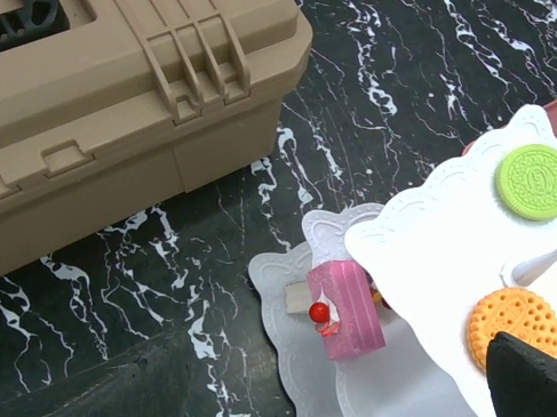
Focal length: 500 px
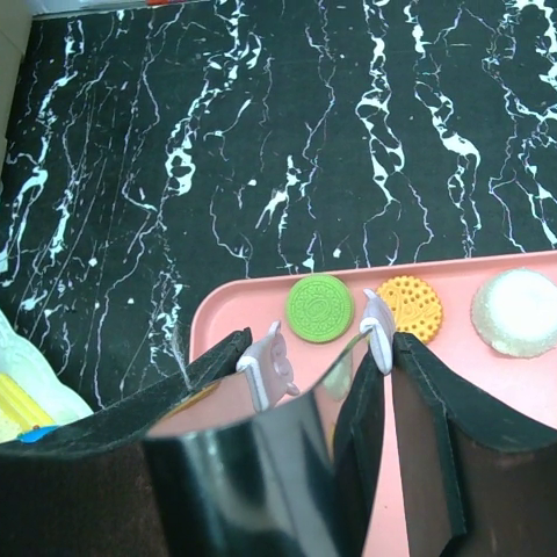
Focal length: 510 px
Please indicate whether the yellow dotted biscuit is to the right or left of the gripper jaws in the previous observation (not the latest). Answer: right
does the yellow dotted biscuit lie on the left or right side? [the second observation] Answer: right
